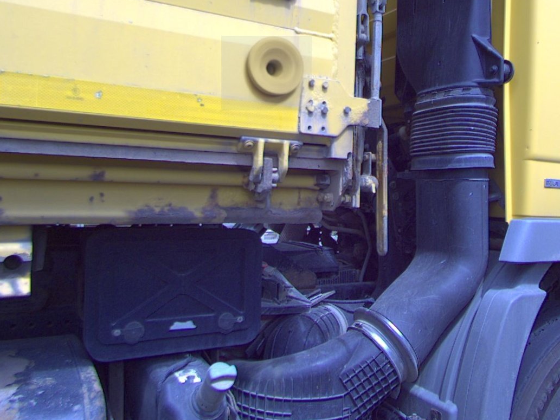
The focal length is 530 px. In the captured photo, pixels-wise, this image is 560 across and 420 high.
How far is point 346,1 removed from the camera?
1.23 meters

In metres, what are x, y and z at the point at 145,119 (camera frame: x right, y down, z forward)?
(-0.34, -0.22, 1.38)

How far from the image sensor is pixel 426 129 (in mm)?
1593

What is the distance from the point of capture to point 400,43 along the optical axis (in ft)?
5.90

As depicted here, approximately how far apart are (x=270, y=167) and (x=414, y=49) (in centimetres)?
81

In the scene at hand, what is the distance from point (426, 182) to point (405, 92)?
16.7 inches

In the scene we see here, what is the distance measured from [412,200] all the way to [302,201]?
1259 millimetres

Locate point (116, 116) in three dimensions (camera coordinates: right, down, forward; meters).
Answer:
(-0.40, -0.22, 1.35)

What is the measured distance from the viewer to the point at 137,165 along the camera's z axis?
1.25 meters

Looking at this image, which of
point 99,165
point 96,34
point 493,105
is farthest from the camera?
point 493,105

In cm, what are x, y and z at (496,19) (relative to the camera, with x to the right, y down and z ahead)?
(66, -56, 155)

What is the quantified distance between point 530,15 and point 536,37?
66 mm

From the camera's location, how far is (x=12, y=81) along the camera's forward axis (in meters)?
1.23

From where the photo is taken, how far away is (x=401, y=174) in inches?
68.9

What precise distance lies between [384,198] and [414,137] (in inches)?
20.6

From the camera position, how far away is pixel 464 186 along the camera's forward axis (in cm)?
154

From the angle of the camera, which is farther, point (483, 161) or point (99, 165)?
point (483, 161)

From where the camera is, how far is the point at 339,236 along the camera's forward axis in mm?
2792

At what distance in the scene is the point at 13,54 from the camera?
1.23 meters

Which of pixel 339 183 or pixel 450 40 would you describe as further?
pixel 339 183

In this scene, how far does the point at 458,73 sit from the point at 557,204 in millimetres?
471

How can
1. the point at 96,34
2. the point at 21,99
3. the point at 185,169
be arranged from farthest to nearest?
the point at 96,34 > the point at 21,99 > the point at 185,169
